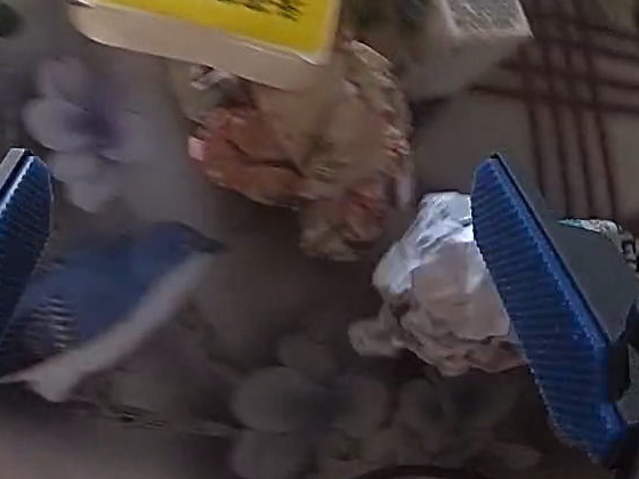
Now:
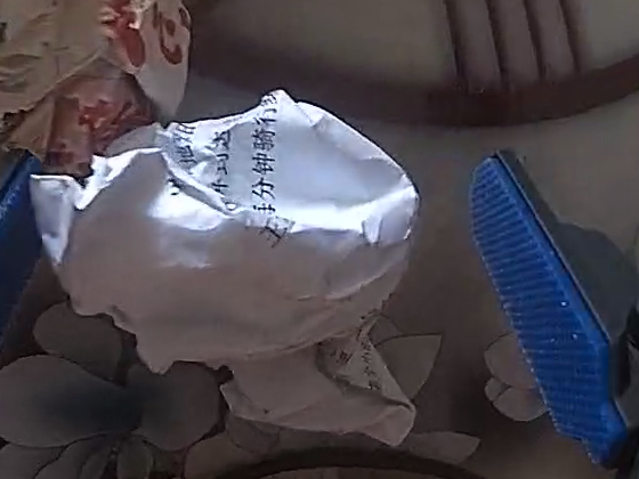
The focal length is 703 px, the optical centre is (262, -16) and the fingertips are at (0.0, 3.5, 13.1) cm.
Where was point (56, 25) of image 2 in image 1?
[361, 147]
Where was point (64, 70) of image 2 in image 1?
[359, 174]
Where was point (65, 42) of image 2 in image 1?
[363, 157]
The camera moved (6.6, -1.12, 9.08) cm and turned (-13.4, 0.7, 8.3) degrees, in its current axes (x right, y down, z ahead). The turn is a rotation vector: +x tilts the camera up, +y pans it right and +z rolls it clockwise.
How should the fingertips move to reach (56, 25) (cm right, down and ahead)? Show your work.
Match in image 1: (361, 147)
Lens distortion: small
Without the rotation = (361, 147) rotated by (13.4, -0.7, -8.3) degrees = (360, -35)
Disparity in x = 360 − 56 = 304 px
Pixels from centre = 360 − 262 = 98 px
Depth = (focal length × move right − pixels from centre × move ahead) / disparity = (703 × 6.6 − 98 × 9.08) / 304 = (4639.8 − 889.84) / 304 = 3749.96 / 304 = 12.3 cm
Right of the camera = (x − centre x) × depth / focal length = (56 − 262) × 12.3 / 703 = -3.6 cm
Down from the camera = (y − centre y) × depth / focal length = (25 − (-16)) × 12.3 / 703 = 0.7 cm
From the fingertips = (right, down, depth) − fingertips = (-3.6, 0.7, 12.3) − (0.0, 3.5, 13.1) = (-3.6, -2.8, -0.8) cm
Would the fingertips close on that exact spot? no
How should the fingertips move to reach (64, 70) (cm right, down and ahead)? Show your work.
Match in image 1: (359, 174)
Lens distortion: small
Without the rotation = (359, 174) rotated by (13.4, -0.7, -8.3) degrees = (361, -9)
Disparity in x = 361 − 64 = 297 px
Pixels from centre = 361 − 262 = 99 px
Depth = (focal length × move right − pixels from centre × move ahead) / disparity = (703 × 6.6 − 99 × 9.08) / 297 = (4639.8 − 898.92) / 297 = 3740.88 / 297 = 12.6 cm
Right of the camera ≈ -3.7 cm
Down from the camera ≈ 1.6 cm
From the fingertips = (right, down, depth) − fingertips = (-3.7, 1.6, 12.6) − (0.0, 3.5, 13.1) = (-3.7, -1.9, -0.5) cm
Would the fingertips close on that exact spot? no
